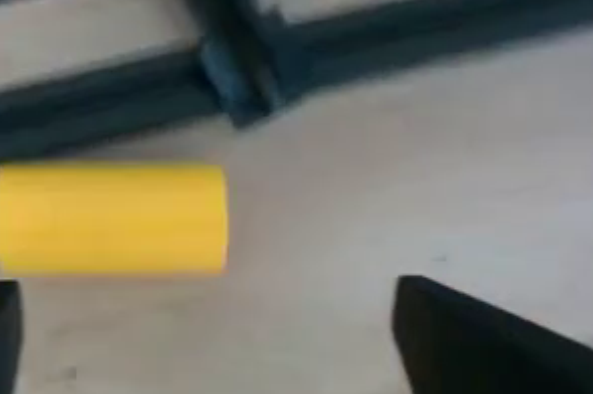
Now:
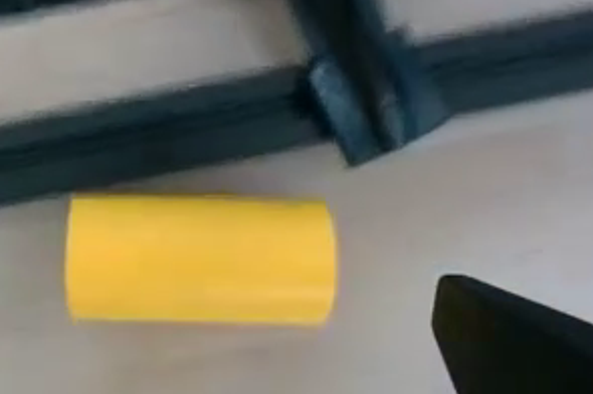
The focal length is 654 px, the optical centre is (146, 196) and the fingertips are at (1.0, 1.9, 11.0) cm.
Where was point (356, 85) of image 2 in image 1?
[238, 61]
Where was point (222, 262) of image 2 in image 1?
[125, 219]
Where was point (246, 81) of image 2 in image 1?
[146, 61]
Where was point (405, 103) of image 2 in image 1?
[278, 75]
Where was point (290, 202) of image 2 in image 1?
[188, 166]
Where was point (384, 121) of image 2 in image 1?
[264, 92]
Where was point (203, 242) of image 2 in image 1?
[109, 202]
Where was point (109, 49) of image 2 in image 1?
[32, 37]
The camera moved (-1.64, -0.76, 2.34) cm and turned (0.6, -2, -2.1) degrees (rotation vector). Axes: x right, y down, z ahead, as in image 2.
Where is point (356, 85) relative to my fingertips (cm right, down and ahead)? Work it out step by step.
Match in image 1: (238, 61)
Lens distortion: small
Without the rotation = (238, 61) rotated by (-0.6, 2, 2.1) degrees = (266, 71)
Disparity in x = 266 − 356 = -90 px
Pixels from centre = 266 − 146 = 120 px
Depth = (focal length × move right − pixels from centre × move ahead) ÷ disparity = (654 × (-1.64) − 120 × 2.34) ÷ (-90) = (-1072.56 − 280.8) ÷ (-90) = -1353.36 ÷ (-90) = 15.0 cm
Right of the camera = (x − centre x) × depth ÷ focal length = (356 − 146) × 15.0 ÷ 654 = 4.8 cm
Down from the camera = (y − centre y) × depth ÷ focal length = (85 − 196) × 15.0 ÷ 654 = -2.5 cm
From the fingertips = (right, down, depth) − fingertips = (4.8, -2.5, 15.0) − (1.0, 1.9, 11.0) = (3.8, -4.4, 4.0) cm
Between the fingers? no
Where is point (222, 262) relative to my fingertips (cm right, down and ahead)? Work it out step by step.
Match in image 1: (125, 219)
Lens distortion: small
Without the rotation = (125, 219) rotated by (-0.6, 2, 2.1) degrees = (147, 225)
Disparity in x = 147 − 222 = -75 px
Pixels from centre = 147 − 146 = 1 px
Depth = (focal length × move right − pixels from centre × move ahead) ÷ disparity = (654 × (-1.64) − 1 × 2.34) ÷ (-75) = (-1072.56 − 2.34) ÷ (-75) = -1074.9 ÷ (-75) = 14.3 cm
Right of the camera = (x − centre x) × depth ÷ focal length = (222 − 146) × 14.3 ÷ 654 = 1.7 cm
Down from the camera = (y − centre y) × depth ÷ focal length = (262 − 196) × 14.3 ÷ 654 = 1.4 cm
From the fingertips = (right, down, depth) − fingertips = (1.7, 1.4, 14.3) − (1.0, 1.9, 11.0) = (0.7, -0.5, 3.3) cm
Between the fingers? no
